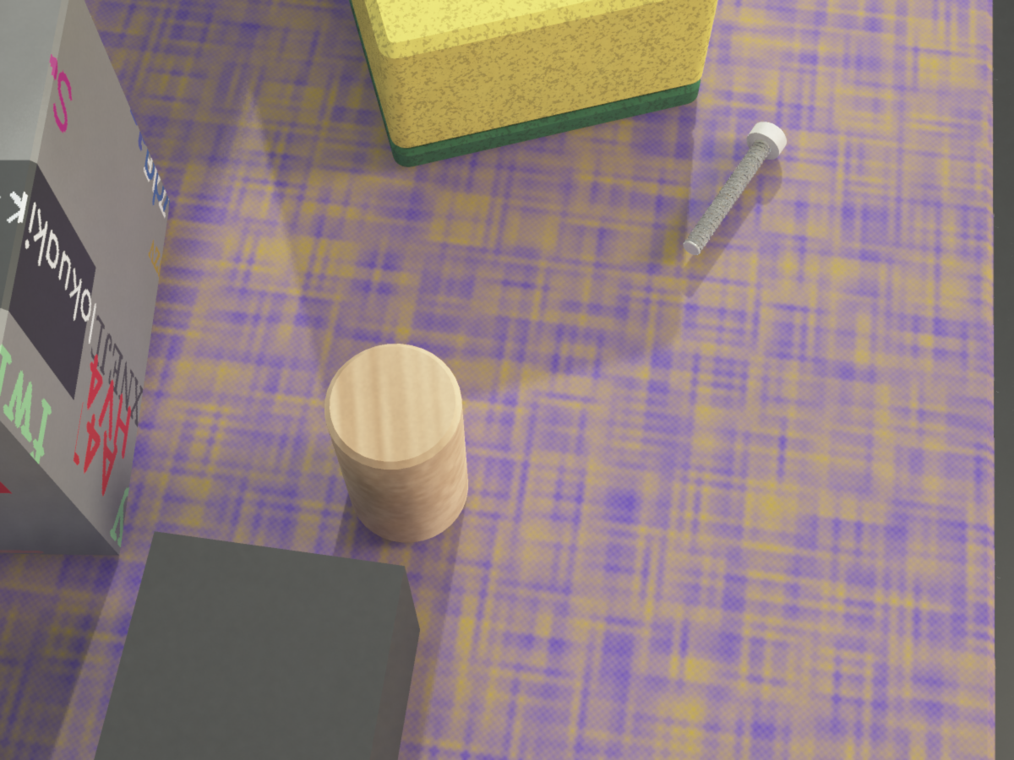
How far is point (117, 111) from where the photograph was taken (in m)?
0.238

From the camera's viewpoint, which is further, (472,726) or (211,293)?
(211,293)

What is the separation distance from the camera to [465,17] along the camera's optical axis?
247 mm

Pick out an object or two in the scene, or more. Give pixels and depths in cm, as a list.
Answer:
- bolt (760, 149): 27.5 cm

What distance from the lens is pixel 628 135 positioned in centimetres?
28.3

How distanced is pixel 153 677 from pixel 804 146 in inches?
6.71

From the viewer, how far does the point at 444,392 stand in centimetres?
21.5

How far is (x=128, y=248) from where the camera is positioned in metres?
0.247

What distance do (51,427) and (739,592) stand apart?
0.399 ft

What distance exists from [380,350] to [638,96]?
95 millimetres

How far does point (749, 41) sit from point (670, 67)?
0.031 metres

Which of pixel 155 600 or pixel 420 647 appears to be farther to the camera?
pixel 420 647

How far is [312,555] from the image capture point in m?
0.204

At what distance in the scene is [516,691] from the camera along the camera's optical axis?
234 millimetres

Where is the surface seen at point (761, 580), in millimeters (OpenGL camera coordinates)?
(46, -36, -242)

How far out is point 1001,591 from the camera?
1.153 meters

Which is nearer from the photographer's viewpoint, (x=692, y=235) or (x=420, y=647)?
(x=420, y=647)

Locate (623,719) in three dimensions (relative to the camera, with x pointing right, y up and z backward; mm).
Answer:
(20, -59, -232)
